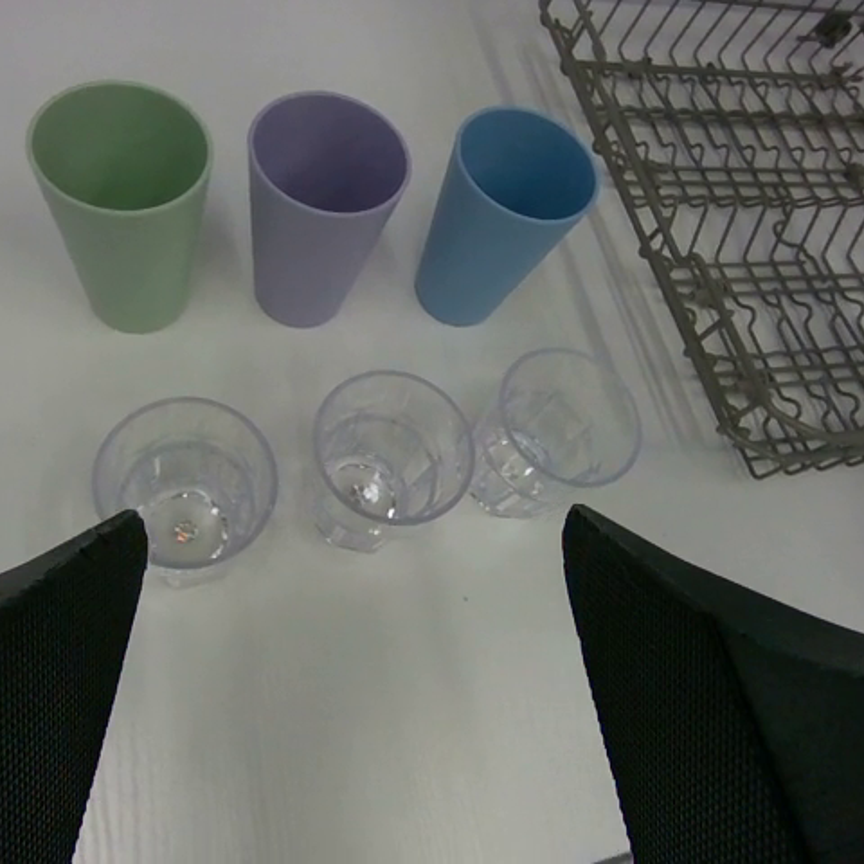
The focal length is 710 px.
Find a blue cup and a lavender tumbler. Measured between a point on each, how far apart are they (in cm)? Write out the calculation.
Blue cup: at (519, 188), depth: about 45.1 cm
Lavender tumbler: at (328, 157), depth: about 41.5 cm
Offset across the image: about 12.1 cm
Depth offset = 45.1 - 41.5 = 3.6 cm
Total distance = sqrt(offset across the image^2 + depth offset^2) = sqrt(12.1^2 + 3.6^2) = 12.6 cm
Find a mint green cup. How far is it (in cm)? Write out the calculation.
Position in the image: (119, 152)
Opposite edges: (91, 83), (185, 304)
Apparent span = sqrt((185 - 91)^2 + (304 - 83)^2) = 240 px
True span: about 13.0 cm
Depth = focal length * true span / apparent span = 710 * 13.0 / 240 = 38.5 cm
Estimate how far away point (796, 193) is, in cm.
63.6
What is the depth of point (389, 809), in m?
0.36
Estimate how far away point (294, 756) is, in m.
0.37
